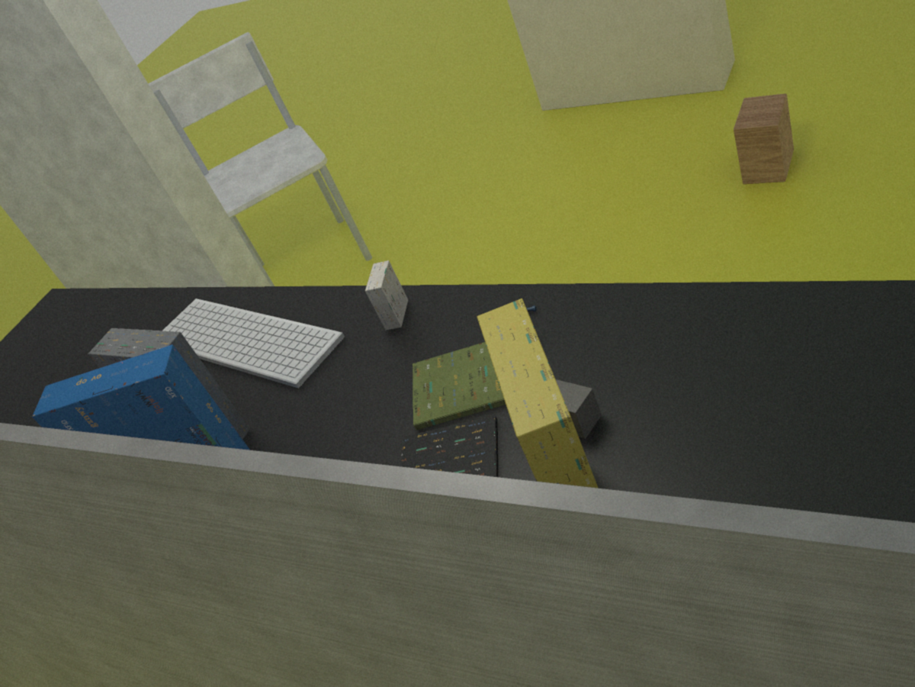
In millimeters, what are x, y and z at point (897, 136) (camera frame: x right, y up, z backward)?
(1441, 677, -2987)

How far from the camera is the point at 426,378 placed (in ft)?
4.721

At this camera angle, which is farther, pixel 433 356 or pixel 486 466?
pixel 433 356

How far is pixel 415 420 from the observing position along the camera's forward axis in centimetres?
137.6

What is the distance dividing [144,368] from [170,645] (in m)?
0.360

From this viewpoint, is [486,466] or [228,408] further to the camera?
[228,408]

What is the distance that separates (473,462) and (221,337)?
0.675 meters

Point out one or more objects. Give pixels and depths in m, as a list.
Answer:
- keyboard [255, 341]: 1.676 m

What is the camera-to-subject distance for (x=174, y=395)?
3.918 ft

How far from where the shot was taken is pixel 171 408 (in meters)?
1.208

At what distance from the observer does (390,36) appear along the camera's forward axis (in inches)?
207.10

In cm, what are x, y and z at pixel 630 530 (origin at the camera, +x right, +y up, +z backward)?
(10.9, -11.9, -57.8)

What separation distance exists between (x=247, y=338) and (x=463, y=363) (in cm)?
47.6

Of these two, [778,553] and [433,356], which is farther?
[433,356]

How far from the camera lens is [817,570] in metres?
0.533

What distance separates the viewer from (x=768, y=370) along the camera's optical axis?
122.6cm

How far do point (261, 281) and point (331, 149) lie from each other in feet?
5.252

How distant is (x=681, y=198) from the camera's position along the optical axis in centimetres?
314.2
